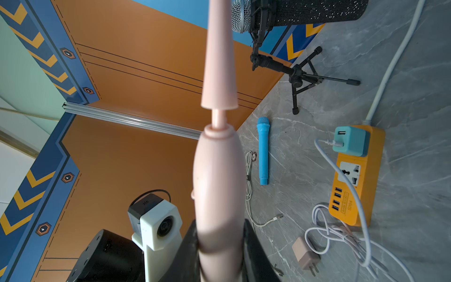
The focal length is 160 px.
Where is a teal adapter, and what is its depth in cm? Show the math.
Position in the image: (350, 141)
Endpoints: (349, 154), (353, 127)
Apparent size = sqrt((353 - 349)^2 + (154 - 127)^2) = 27 px
True size: about 4.1 cm
Depth = focal length * true size / apparent size = 160 * 4.1 / 27 = 24.3 cm
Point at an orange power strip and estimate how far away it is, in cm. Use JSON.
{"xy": [369, 174], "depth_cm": 25.5}
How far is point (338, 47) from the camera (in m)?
0.38
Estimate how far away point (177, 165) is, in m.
0.93
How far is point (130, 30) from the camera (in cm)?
50.8
